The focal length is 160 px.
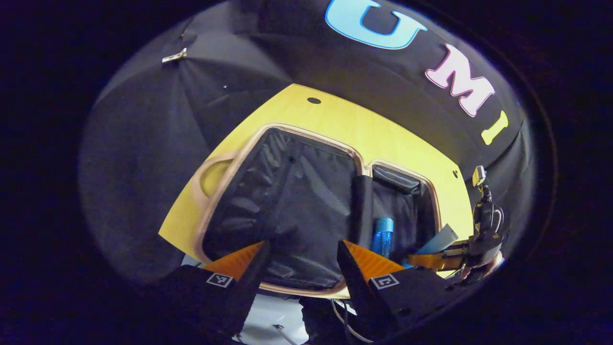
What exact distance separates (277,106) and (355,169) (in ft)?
1.218

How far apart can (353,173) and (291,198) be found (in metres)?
0.137

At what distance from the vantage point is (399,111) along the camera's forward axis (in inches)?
21.70

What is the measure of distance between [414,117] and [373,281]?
0.745 meters

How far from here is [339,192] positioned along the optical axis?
10.86 inches

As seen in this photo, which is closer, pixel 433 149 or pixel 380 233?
pixel 380 233

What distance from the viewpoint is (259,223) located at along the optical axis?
21.7 cm

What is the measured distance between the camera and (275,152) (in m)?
0.289

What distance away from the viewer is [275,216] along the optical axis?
0.751ft

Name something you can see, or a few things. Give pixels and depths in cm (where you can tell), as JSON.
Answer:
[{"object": "yellow table", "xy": [335, 120], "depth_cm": 50.4}, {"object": "suitcase", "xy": [311, 137], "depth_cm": 31.9}, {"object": "metal clip", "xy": [173, 56]}, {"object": "pale tube", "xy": [443, 238]}, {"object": "blue bottle", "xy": [383, 237], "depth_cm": 26.3}]

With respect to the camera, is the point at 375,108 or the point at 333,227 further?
the point at 375,108

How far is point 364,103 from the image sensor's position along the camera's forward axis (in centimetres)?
59.5

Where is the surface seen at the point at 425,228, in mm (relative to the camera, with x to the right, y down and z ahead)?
(296, 154, 292)

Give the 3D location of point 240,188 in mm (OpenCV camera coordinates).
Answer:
(-113, 23, 235)

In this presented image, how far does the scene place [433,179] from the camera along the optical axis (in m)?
0.465

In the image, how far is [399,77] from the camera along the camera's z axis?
15.15 inches

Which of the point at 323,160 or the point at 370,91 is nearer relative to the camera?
the point at 323,160

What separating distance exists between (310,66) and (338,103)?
22.2 centimetres
